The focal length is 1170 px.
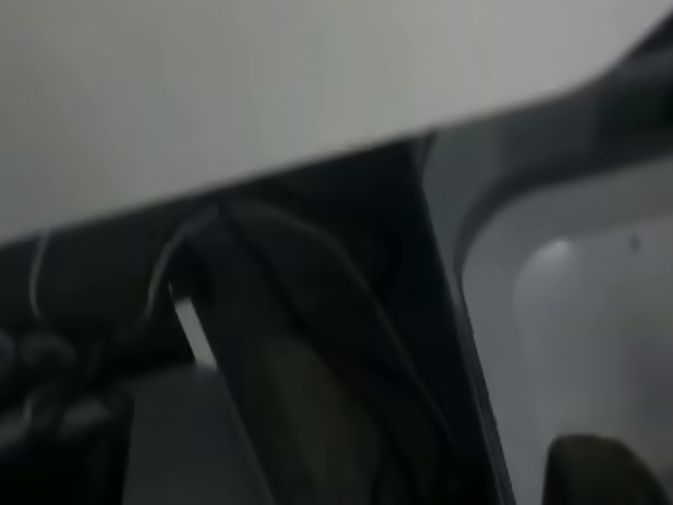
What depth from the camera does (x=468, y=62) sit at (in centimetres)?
41.9

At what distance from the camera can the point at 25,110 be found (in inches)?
16.18

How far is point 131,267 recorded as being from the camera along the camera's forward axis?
1.177 metres

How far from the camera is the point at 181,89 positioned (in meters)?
0.413

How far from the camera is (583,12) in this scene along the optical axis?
414 mm

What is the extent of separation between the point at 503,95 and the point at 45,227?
175 millimetres

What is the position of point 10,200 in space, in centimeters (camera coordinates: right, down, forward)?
(-12.0, -1.9, 42.6)

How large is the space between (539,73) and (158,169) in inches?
5.54

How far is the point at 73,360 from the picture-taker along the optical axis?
1.222 meters

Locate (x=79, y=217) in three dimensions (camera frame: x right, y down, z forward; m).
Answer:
(-0.096, -0.013, 0.432)

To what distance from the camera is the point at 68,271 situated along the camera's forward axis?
117.4 centimetres

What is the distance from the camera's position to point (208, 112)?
417 mm

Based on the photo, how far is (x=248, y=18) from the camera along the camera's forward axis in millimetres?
404

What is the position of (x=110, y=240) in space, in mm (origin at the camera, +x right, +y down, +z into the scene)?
(-226, -12, 1163)
